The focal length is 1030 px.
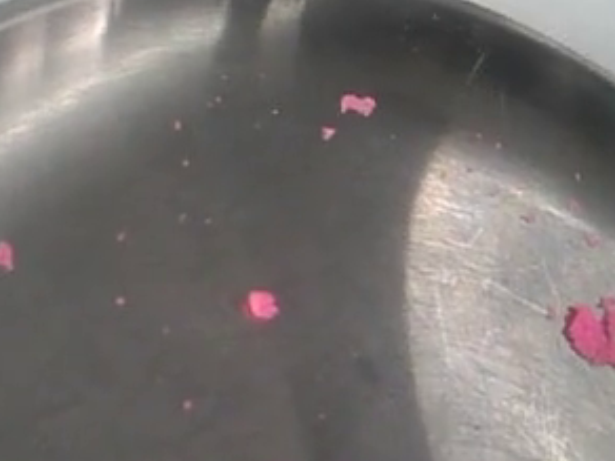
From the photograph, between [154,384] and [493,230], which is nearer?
[154,384]

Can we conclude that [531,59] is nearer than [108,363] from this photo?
No

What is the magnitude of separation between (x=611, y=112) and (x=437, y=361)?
0.076 meters

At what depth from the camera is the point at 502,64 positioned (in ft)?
0.706

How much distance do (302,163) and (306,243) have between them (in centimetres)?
1.6

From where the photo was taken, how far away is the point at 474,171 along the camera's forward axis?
210 millimetres

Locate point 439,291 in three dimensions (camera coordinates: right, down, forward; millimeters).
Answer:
(24, 11, 191)

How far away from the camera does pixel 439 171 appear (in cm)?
20.5

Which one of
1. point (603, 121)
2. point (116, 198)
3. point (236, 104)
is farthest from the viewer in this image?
point (603, 121)

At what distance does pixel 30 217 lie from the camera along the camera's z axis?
0.500ft

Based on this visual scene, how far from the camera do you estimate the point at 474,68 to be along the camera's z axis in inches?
8.40

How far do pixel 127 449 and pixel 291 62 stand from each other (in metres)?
0.082

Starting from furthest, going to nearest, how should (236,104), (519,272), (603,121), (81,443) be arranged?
(603,121), (519,272), (236,104), (81,443)

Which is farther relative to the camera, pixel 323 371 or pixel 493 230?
pixel 493 230

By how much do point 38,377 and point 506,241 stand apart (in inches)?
3.99

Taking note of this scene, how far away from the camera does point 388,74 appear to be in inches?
8.07

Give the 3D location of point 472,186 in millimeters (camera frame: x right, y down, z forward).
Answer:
(33, -9, 209)

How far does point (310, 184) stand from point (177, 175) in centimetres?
2.7

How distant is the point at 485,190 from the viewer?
0.688ft

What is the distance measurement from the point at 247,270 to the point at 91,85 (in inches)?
1.53

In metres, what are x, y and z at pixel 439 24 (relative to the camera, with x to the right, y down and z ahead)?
(0.026, -0.041, 0.208)

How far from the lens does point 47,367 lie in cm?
14.4

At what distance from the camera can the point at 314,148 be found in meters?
0.190
